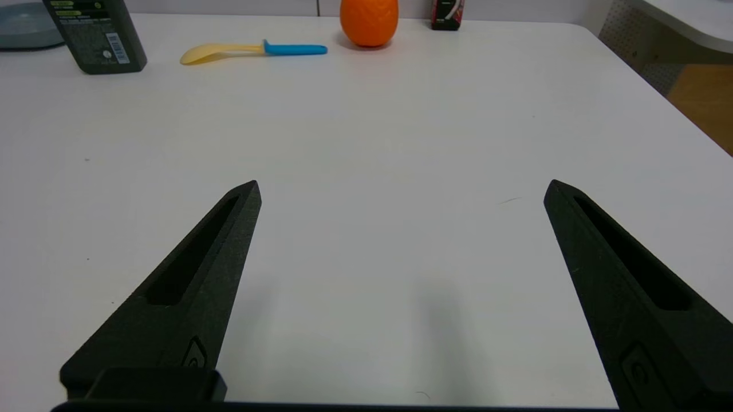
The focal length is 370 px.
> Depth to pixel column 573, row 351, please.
about 18.8 centimetres
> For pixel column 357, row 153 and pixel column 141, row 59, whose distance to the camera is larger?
pixel column 141, row 59
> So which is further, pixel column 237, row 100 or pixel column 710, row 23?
pixel column 710, row 23
